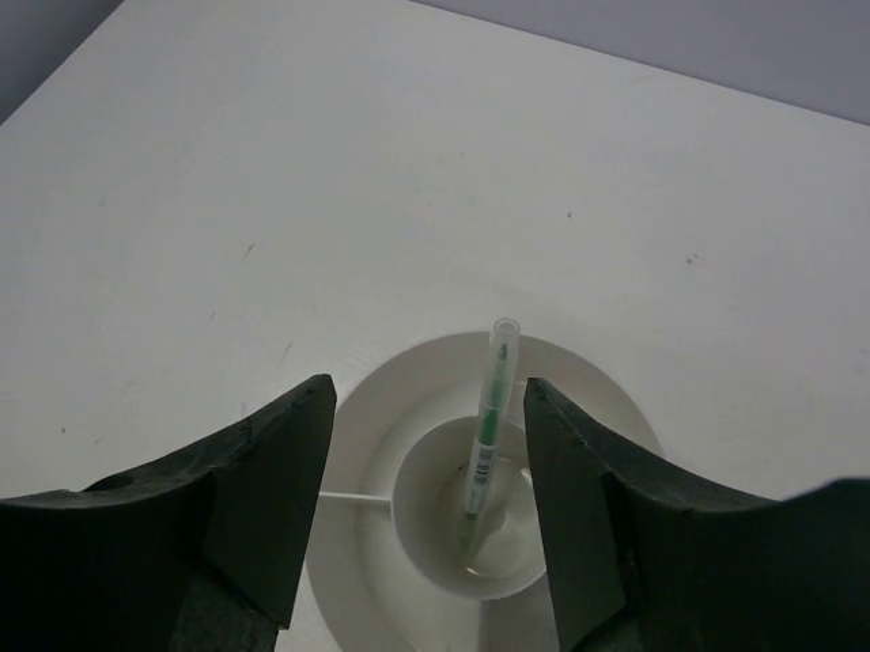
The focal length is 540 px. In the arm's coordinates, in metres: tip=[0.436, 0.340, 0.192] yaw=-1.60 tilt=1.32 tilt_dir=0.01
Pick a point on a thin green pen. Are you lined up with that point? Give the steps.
Thin green pen: at (488, 425)
Going straight down, the gripper lands at: (452, 435)
Gap right in the picture ~ 0.013 m
Gap up in the picture ~ 0.003 m
Picture right, in the arm's axes = (cos(yaw), sin(yaw)) = (cos(-1.60), sin(-1.60)) = (-0.029, -1.000)
Picture up, in the arm's axes = (-sin(yaw), cos(yaw)) = (1.000, -0.029)
Move = gap right * picture right + gap up * picture up = 0.013 * (-0.029, -1.000) + 0.003 * (1.000, -0.029) = (0.003, -0.013) m
Target = tip + move = (0.436, 0.340) + (0.003, -0.013) = (0.439, 0.327) m
Distance to move = sqrt(0.003**2 + (-0.013)**2) = 0.013 m
Lined up (within 0.02 m)? 0.013 < 0.02, so yes
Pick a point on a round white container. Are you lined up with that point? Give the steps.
Round white container: at (409, 397)
Going straight down, the gripper lands at: (452, 435)
Gap right in the picture ~ -0.026 m
Gap up in the picture ~ 0.028 m
Picture right, in the arm's axes = (cos(yaw), sin(yaw)) = (cos(-1.60), sin(-1.60)) = (-0.029, -1.000)
Picture up, in the arm's axes = (-sin(yaw), cos(yaw)) = (1.000, -0.029)
Move = gap right * picture right + gap up * picture up = -0.026 * (-0.029, -1.000) + 0.028 * (1.000, -0.029) = (0.029, 0.025) m
Target = tip + move = (0.436, 0.340) + (0.029, 0.025) = (0.465, 0.365) m
Distance to move = sqrt(0.029**2 + 0.025**2) = 0.038 m
Lined up (within 0.02 m)? 0.038 >= 0.02, so no
